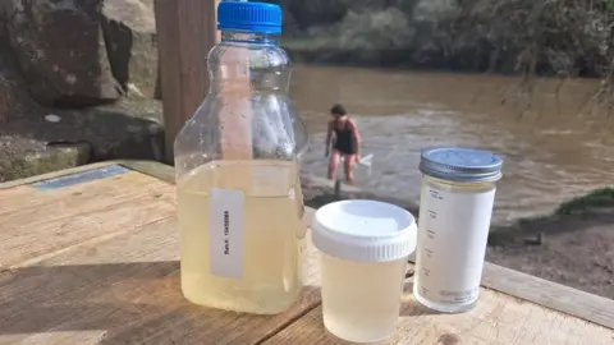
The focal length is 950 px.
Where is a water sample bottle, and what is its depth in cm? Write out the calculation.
Position in the image: (453, 225)
Edges: (444, 312), (463, 148)
Size in the image = √((463 − 444)² + (312 − 148)²) = 165 px
True size ≈ 12.5 cm
Distance from the camera = focal length × true size ÷ size in the image = 950 × 12.5 ÷ 165 = 72.0 cm
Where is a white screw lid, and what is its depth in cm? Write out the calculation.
Position in the image: (365, 230)
Edges: (311, 226), (416, 235)
Size in the image = √((416 − 311)² + (235 − 226)²) = 105 px
True size ≈ 7.4 cm
Distance from the camera = focal length × true size ÷ size in the image = 950 × 7.4 ÷ 105 = 67.0 cm
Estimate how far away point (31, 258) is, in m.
0.844
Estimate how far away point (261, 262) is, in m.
0.726
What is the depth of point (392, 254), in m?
0.661
